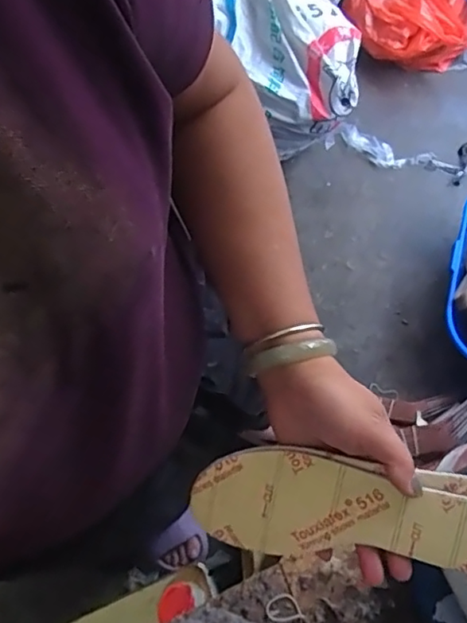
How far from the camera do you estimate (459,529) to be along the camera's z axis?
14.91 inches

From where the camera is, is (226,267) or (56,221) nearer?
(56,221)

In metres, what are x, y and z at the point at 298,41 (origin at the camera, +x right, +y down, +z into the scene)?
(0.163, -0.652, 1.314)

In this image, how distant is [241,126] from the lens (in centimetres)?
39.1

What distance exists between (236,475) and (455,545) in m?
0.162

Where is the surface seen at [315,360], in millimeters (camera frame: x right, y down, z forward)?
(60, 33, 392)

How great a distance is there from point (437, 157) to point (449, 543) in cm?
140.0

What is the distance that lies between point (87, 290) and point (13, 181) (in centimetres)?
5.4

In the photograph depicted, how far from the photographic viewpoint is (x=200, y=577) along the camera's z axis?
930 millimetres

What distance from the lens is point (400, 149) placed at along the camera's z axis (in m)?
1.576

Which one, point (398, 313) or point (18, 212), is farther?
point (398, 313)

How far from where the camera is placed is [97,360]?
0.889 feet

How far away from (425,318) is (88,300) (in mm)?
1253

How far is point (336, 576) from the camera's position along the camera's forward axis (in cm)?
60.6

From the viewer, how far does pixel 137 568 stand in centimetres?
127.2

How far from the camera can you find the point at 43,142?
0.212m

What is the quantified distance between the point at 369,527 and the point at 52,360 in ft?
0.857

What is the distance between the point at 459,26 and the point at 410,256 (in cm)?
73.6

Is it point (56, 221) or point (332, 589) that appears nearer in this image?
point (56, 221)

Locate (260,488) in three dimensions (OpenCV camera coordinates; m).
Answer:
(0.023, 0.127, 0.416)

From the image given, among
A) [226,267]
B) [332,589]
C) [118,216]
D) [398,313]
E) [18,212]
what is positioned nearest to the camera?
[18,212]

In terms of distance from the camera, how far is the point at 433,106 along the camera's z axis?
1.650 meters

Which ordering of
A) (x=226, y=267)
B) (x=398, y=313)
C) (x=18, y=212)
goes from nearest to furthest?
(x=18, y=212) → (x=226, y=267) → (x=398, y=313)
